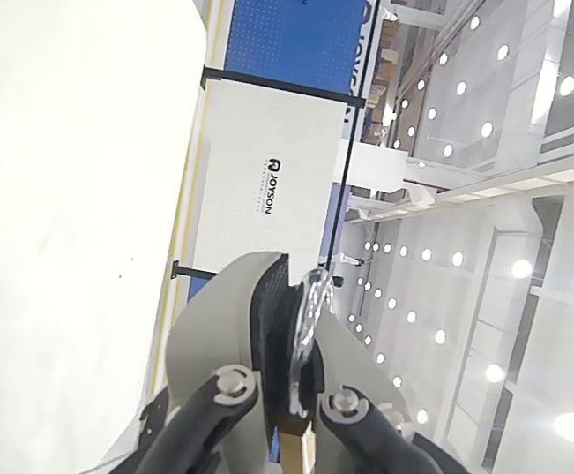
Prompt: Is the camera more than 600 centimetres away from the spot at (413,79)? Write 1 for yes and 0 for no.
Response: 1

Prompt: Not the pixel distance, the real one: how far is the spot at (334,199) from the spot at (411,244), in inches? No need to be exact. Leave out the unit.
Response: 288

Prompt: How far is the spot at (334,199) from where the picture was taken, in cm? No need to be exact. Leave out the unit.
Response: 301

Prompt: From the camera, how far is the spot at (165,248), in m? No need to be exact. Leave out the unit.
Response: 0.63

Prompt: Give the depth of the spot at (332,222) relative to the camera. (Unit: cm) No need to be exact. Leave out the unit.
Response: 301

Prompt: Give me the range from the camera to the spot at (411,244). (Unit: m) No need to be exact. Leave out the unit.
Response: 9.85

